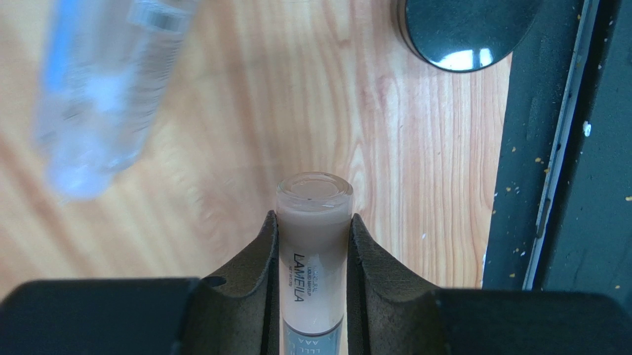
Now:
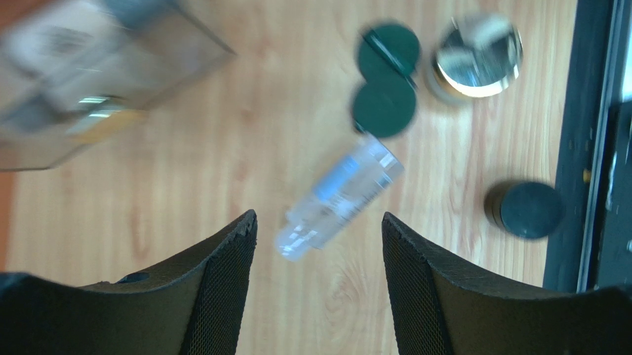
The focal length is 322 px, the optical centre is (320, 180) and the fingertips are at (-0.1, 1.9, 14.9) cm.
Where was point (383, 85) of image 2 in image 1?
out of view
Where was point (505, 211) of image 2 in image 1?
[416, 20]
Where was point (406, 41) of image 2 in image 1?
out of view
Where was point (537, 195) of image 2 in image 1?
out of view
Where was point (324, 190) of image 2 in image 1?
[49, 70]
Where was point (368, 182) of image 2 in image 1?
[123, 28]
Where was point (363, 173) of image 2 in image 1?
[105, 14]
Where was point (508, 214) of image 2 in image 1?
[423, 24]
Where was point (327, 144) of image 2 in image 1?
out of view
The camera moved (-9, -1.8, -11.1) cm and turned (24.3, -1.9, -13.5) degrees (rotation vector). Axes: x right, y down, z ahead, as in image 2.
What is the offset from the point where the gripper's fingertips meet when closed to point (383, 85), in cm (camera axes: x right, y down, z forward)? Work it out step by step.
Same point in image 1: out of view, so can't triangulate
Depth ≈ 25.9 cm
Right of the camera = (x - centre x) * depth / focal length = (383 - 320) * 25.9 / 322 = 5.1 cm
Down from the camera = (y - centre y) * depth / focal length = (85 - 180) * 25.9 / 322 = -7.6 cm
From the fingertips = (right, down, depth) - fingertips = (5.1, -7.6, 25.9) - (-0.1, 1.9, 14.9) = (5.2, -9.5, 11.0) cm
Between the fingers? no
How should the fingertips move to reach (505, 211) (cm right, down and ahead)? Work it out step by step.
Same point in image 1: (416, 20)
Lens distortion: small
With the camera's turn undone = (416, 20) rotated by (-24.3, 1.9, 13.5) degrees = (435, 191)
Parallax in x = 435 - 505 = -70 px
Pixels from centre = 435 - 320 = 115 px
Depth = (focal length * move right - pixels from centre * move ahead) / parallax = (322 * (-9) - 115 * (-11.1)) / (-70) = (-2898 - (-1276.5)) / (-70) = -1621.5 / (-70) = 23.2 cm
Right of the camera = (x - centre x) * depth / focal length = (505 - 320) * 23.2 / 322 = 13.3 cm
Down from the camera = (y - centre y) * depth / focal length = (211 - 180) * 23.2 / 322 = 2.2 cm
From the fingertips = (right, down, depth) - fingertips = (13.3, 2.2, 23.2) - (-0.1, 1.9, 14.9) = (13.4, 0.3, 8.3) cm
Between the fingers? no
